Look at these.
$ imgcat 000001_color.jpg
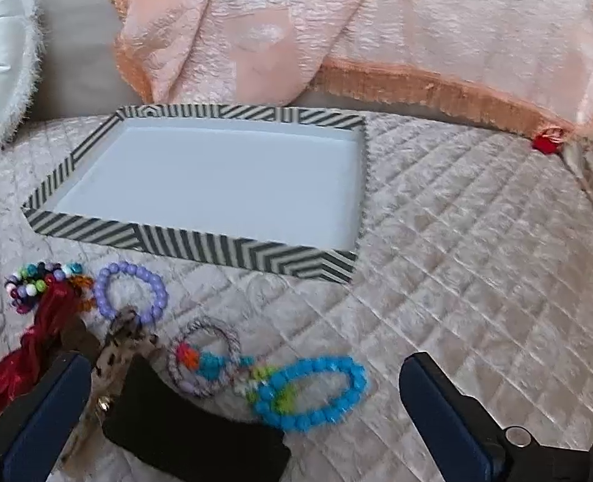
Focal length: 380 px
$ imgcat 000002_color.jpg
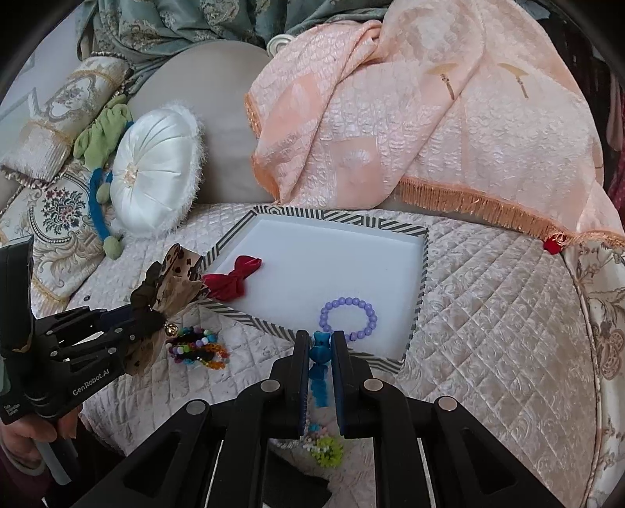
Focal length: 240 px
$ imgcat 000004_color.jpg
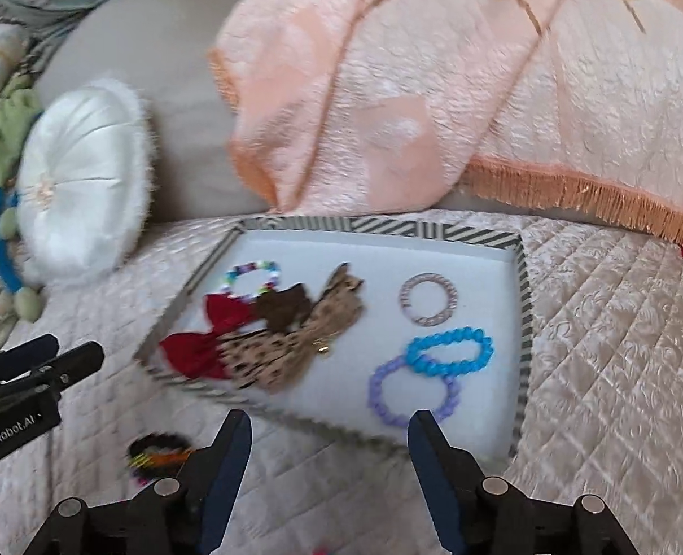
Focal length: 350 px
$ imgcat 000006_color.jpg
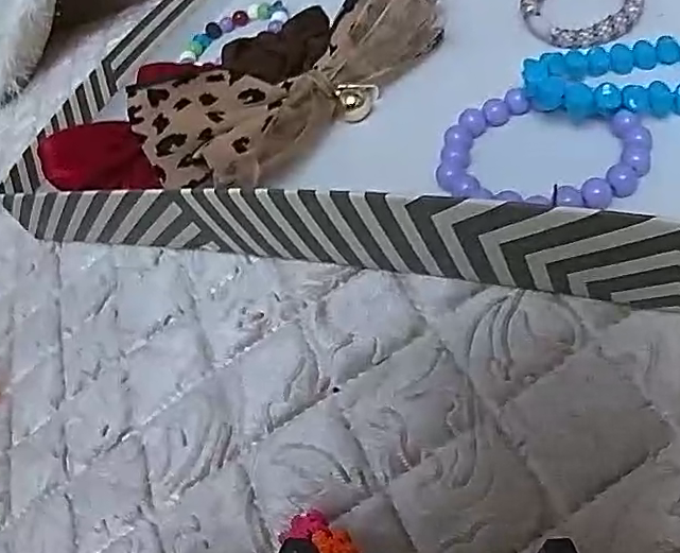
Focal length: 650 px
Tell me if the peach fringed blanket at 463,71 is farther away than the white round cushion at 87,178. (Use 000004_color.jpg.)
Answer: No
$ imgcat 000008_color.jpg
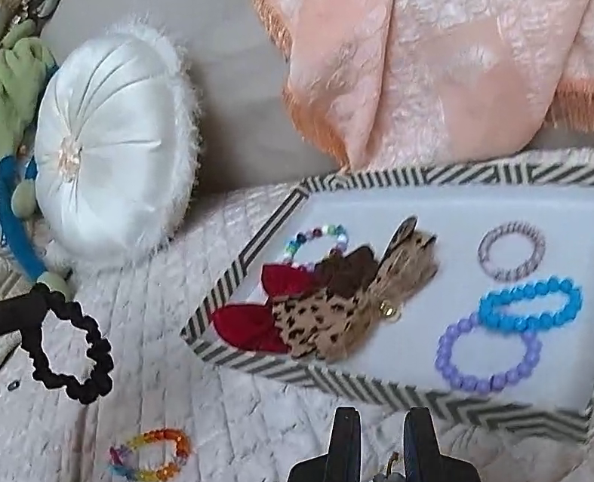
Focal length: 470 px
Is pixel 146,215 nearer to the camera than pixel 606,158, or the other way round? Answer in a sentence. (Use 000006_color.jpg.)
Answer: Pixel 606,158 is nearer.
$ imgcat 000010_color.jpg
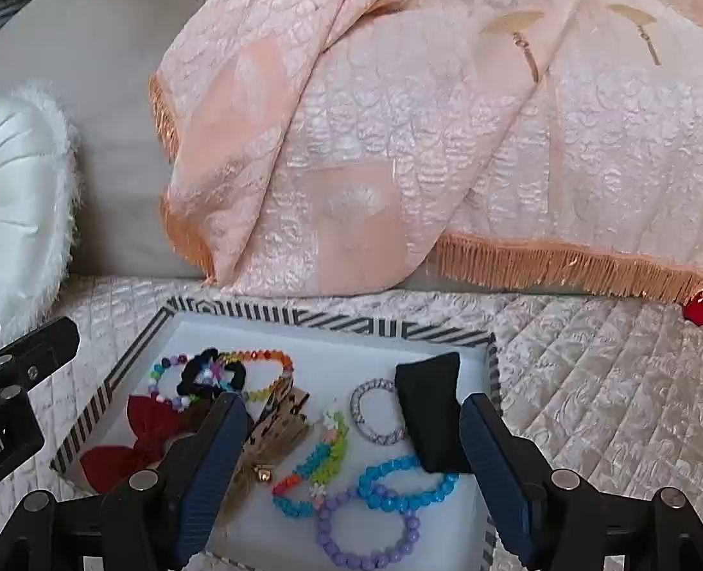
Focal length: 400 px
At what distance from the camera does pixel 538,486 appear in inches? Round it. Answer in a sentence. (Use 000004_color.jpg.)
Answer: It's about 7 inches away.
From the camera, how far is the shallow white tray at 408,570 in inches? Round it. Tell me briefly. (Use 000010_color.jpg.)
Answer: 8 inches.
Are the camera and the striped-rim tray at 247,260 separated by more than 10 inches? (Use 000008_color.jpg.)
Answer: Yes
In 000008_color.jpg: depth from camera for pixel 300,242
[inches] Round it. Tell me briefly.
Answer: 19 inches, roughly.
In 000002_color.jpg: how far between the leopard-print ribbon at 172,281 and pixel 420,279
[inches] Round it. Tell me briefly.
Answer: approx 11 inches
